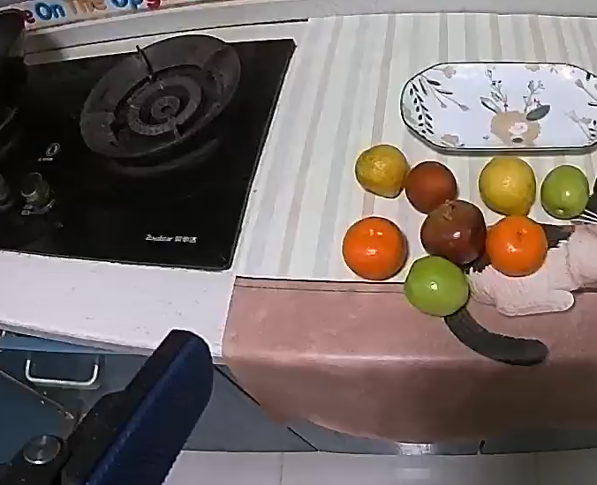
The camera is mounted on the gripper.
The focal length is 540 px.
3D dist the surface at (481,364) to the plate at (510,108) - 34.3 cm.
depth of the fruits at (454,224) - 51.4 cm.
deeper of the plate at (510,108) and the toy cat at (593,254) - The plate.
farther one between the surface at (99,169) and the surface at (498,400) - The surface at (99,169).
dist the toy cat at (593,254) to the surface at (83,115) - 69.5 cm.
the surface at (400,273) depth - 56.0 cm.
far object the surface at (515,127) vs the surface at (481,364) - The surface at (515,127).
